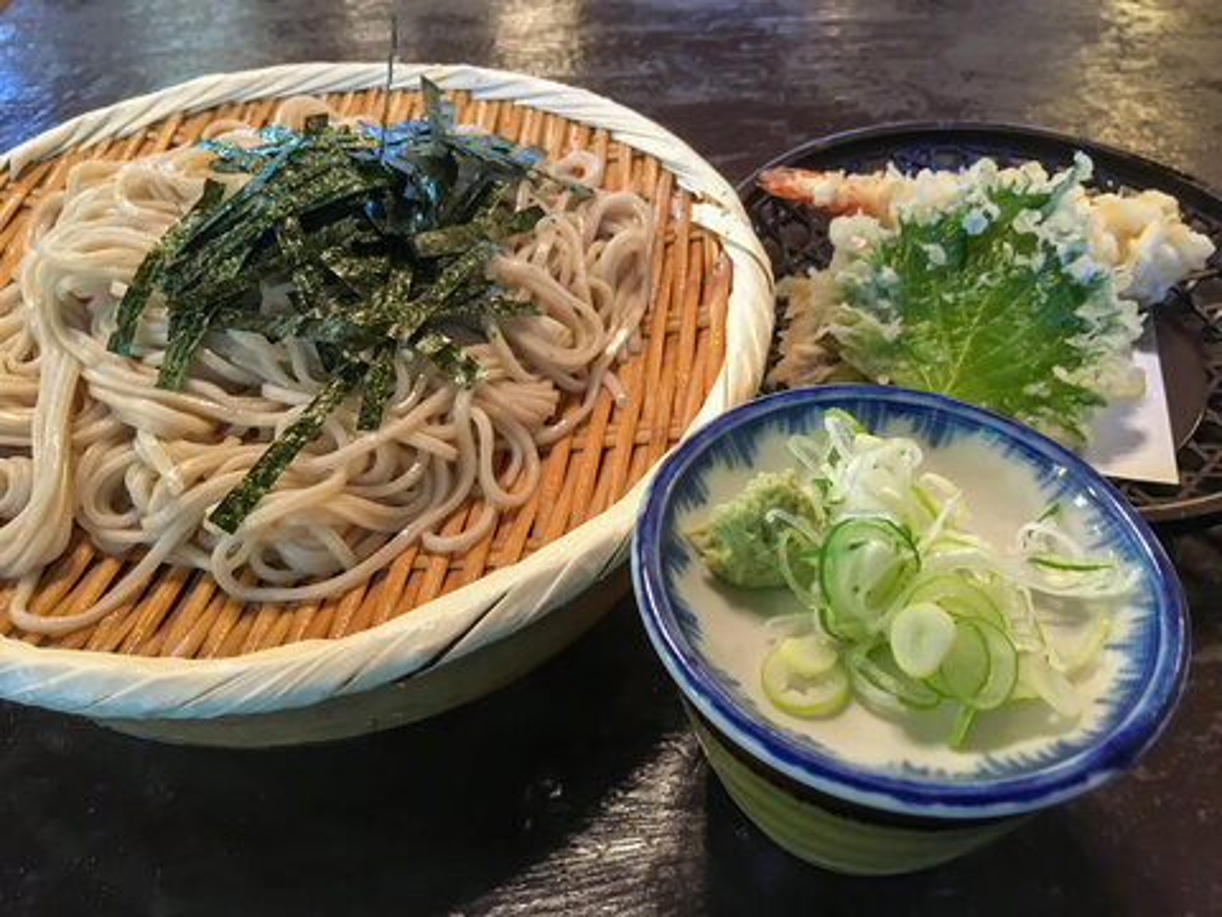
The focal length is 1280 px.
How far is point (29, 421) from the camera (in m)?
0.324
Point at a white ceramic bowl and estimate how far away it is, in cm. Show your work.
Pixel: (856, 747)
Endpoints: (632, 559), (1162, 722)
Apparent size = √((1162 - 632)² + (722 - 559)²) = 554 px
Actual size ≈ 10.2 cm
Distance from the camera = focal length · actual size / apparent size = 1280 · 10.2 / 554 = 23.6 cm
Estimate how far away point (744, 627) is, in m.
0.257
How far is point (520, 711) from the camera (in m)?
0.306
